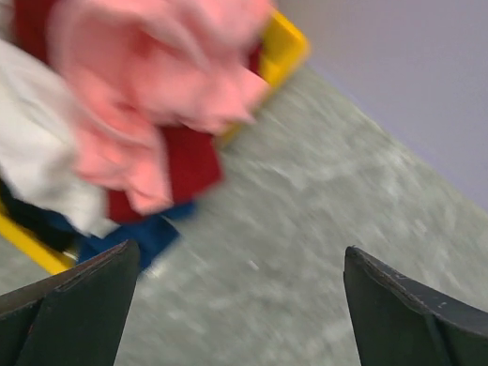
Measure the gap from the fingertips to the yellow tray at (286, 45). The yellow tray at (286, 45) sits 36.4 centimetres from the gripper's fingertips.
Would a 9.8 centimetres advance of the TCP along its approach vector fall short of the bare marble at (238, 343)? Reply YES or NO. NO
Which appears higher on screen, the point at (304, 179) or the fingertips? The point at (304, 179) is higher in the picture.
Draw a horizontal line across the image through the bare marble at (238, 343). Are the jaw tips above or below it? In the image, the jaw tips are above the bare marble at (238, 343).
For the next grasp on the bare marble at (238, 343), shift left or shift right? Horizontally, the bare marble at (238, 343) is offset from the gripper to the left.
